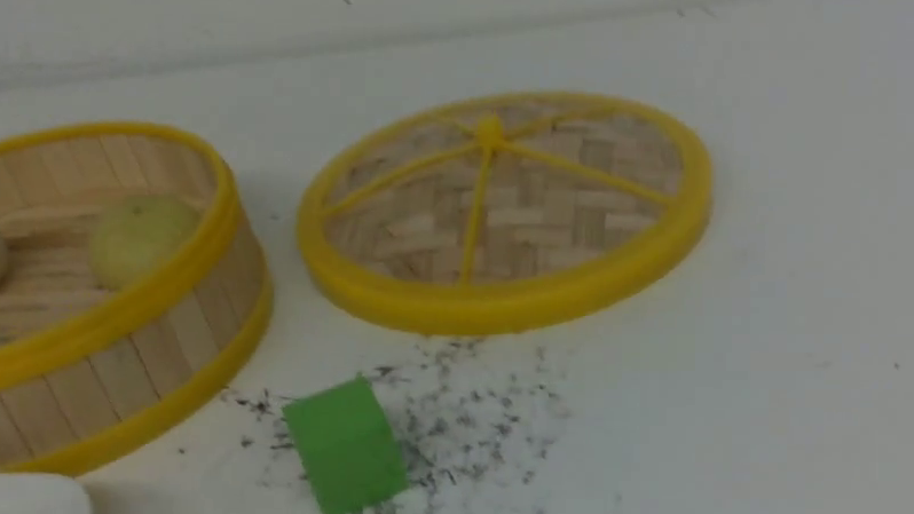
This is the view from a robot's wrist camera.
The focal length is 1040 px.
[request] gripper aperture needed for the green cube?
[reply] 3.5cm
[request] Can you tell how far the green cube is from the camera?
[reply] 38.9cm
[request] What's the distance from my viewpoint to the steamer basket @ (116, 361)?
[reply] 42.8cm
